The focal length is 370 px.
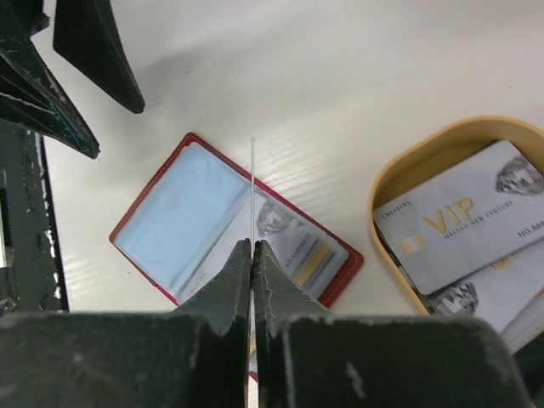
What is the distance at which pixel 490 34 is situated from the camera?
24.9cm

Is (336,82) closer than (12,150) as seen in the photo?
Yes

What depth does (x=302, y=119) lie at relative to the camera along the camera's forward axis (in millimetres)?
265

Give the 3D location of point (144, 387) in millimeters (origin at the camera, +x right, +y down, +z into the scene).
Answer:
(-10, 15, 29)

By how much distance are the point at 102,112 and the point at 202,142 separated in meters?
0.10

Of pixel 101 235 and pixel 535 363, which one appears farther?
pixel 101 235

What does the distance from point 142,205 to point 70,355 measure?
0.814 ft

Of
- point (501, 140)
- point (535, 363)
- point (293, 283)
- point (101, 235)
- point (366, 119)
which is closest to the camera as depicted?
point (293, 283)

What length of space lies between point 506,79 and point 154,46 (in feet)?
0.87

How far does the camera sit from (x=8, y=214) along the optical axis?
0.30 meters

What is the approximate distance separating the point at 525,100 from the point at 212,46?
22.4 cm

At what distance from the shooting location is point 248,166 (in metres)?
0.27

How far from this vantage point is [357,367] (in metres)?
0.03

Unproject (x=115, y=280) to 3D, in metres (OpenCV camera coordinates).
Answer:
(-0.117, 0.057, 0.268)

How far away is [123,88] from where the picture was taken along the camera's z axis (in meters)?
0.26

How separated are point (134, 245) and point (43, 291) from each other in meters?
0.09

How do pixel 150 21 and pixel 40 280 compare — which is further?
pixel 150 21

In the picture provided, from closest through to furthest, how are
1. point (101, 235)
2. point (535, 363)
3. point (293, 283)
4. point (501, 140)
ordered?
1. point (293, 283)
2. point (535, 363)
3. point (501, 140)
4. point (101, 235)

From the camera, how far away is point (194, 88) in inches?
11.41

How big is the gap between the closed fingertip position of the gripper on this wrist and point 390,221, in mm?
97

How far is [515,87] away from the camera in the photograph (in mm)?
239

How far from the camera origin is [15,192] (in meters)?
0.30

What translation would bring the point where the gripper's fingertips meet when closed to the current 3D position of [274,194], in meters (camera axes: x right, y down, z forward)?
(0.009, -0.024, 0.106)

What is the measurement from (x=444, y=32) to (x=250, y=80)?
0.456 ft

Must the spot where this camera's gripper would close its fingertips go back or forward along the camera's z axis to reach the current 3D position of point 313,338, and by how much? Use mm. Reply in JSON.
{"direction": "back", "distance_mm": 117}

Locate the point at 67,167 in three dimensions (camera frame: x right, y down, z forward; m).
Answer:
(-0.172, -0.031, 0.300)

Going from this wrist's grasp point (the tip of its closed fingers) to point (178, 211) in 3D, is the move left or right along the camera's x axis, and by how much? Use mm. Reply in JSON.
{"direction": "left", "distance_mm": 58}
